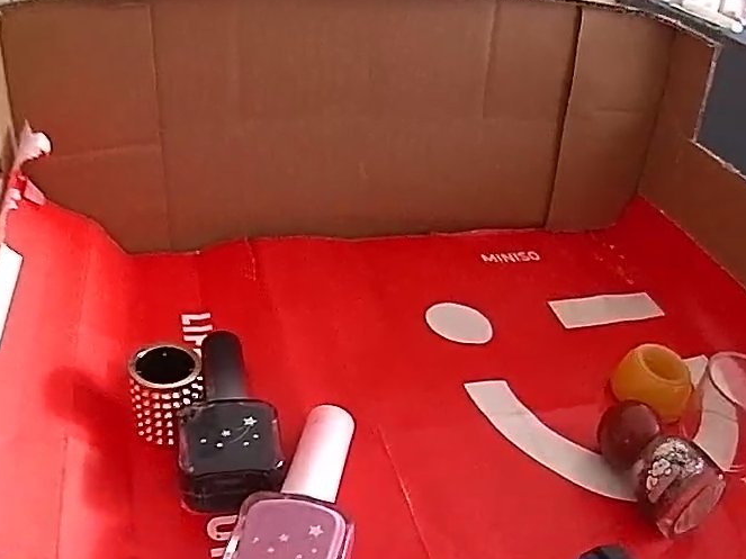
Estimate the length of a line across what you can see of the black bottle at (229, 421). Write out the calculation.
True span: about 3.5 cm
Edge pixels: (174, 431), (276, 414)
Span in pixels = sqrt((276 - 174)^2 + (431 - 414)^2) = 103 px
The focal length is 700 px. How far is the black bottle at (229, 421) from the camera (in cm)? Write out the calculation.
Depth = focal length * true span / span in pixels = 700 * 3.5 / 103 = 23.8 cm
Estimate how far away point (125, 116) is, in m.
0.30
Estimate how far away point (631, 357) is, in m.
0.27
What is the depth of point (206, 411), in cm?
23.5
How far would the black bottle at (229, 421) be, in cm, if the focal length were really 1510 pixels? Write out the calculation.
Depth = focal length * true span / span in pixels = 1510 * 3.5 / 103 = 51.3 cm
